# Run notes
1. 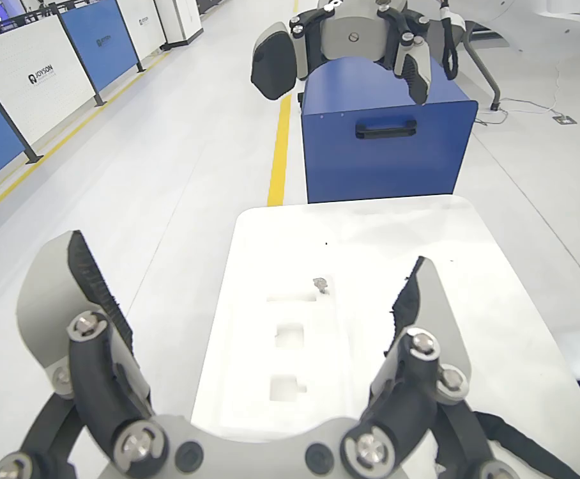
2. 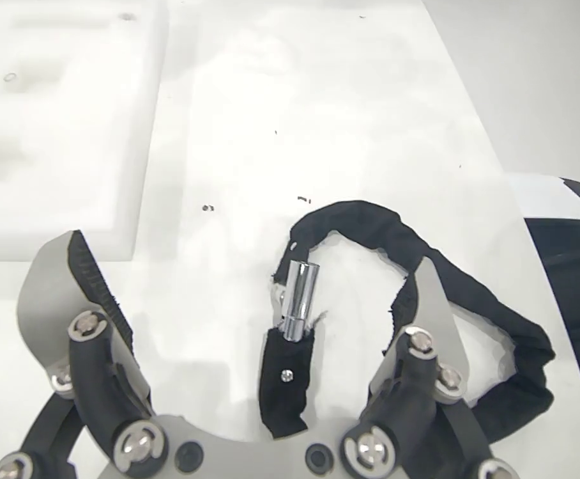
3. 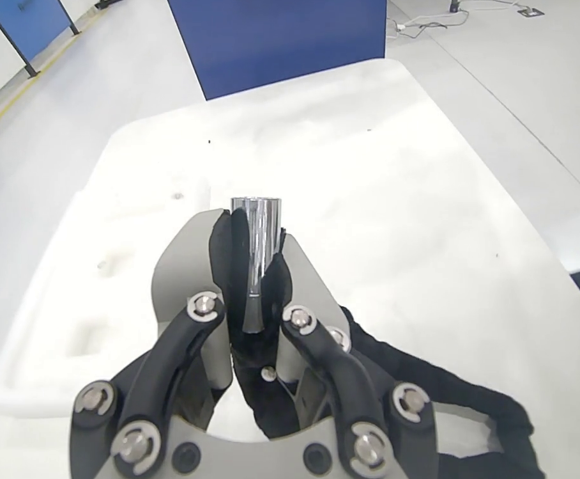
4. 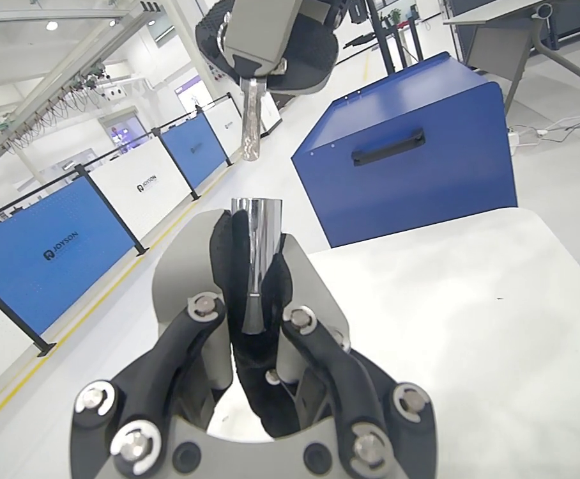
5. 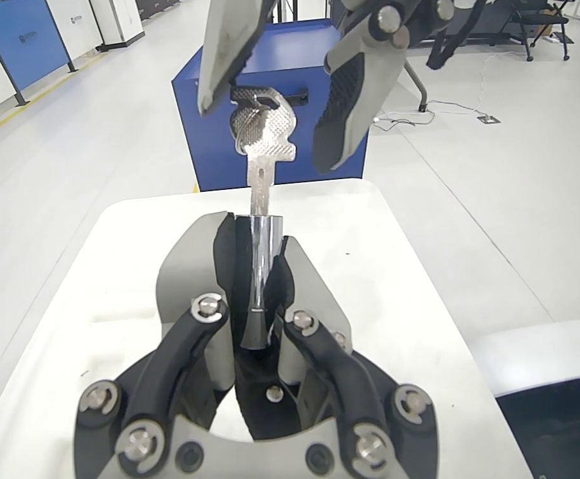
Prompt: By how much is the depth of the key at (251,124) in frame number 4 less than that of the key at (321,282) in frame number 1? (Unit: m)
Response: 0.50 metres

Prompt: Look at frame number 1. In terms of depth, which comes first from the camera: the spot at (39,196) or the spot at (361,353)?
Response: the spot at (361,353)

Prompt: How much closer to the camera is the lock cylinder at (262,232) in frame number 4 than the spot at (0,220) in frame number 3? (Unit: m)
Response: 1.43 metres

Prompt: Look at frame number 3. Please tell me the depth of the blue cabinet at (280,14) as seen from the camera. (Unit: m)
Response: 0.58 metres

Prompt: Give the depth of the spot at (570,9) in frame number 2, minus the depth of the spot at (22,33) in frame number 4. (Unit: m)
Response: -2.06 metres

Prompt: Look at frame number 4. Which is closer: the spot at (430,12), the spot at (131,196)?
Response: the spot at (131,196)

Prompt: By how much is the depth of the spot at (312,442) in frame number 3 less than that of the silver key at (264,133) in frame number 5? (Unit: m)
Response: 0.06 metres

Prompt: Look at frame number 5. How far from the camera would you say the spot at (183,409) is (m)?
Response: 0.07 metres

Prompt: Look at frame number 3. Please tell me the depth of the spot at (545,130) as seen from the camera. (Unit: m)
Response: 1.30 metres

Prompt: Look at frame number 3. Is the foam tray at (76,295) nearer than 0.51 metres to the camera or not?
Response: yes

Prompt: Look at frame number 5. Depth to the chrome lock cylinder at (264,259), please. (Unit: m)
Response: 0.11 metres

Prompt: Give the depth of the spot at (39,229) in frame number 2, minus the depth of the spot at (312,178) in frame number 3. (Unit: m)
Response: -0.25 metres

